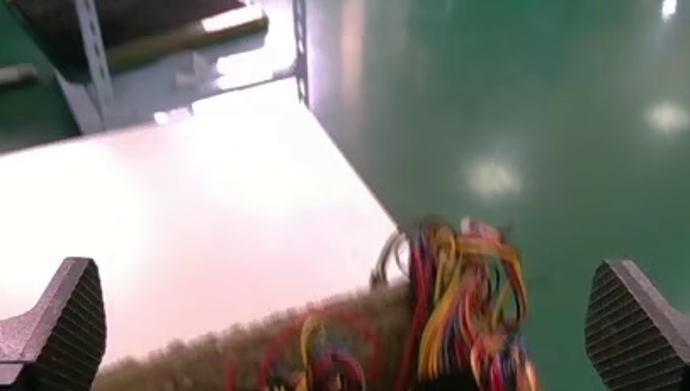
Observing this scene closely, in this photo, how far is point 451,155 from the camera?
7.563ft

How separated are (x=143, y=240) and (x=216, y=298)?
0.14 meters

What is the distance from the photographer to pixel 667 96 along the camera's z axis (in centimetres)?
259.0

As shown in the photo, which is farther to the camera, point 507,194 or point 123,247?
point 507,194

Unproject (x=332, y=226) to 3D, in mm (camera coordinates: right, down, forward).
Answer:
(-17, 40, 915)

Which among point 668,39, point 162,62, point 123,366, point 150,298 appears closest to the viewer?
point 123,366

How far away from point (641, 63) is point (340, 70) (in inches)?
42.64

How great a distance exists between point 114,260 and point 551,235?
4.629 feet

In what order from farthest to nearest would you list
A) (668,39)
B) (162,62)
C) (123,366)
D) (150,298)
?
(668,39)
(162,62)
(150,298)
(123,366)

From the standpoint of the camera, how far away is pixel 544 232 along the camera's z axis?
2014mm

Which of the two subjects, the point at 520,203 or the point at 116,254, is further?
the point at 520,203

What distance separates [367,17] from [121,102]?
5.083 feet

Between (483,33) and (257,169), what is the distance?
7.072 feet

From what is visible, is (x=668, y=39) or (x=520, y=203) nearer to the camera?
(x=520, y=203)

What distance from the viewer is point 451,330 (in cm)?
40.6

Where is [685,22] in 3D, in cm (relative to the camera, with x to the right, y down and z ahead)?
(133.2, -67.4, 303.4)

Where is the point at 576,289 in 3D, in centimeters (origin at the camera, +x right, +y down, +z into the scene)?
(56.3, 23.3, 184.2)

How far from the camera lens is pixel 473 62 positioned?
2.79 meters

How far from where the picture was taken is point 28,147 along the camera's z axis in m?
2.26

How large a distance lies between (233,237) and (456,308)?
20.57 inches

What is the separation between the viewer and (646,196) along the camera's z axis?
7.033 feet

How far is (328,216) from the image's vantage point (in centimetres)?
93.1

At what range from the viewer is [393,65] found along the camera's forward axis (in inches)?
108.42
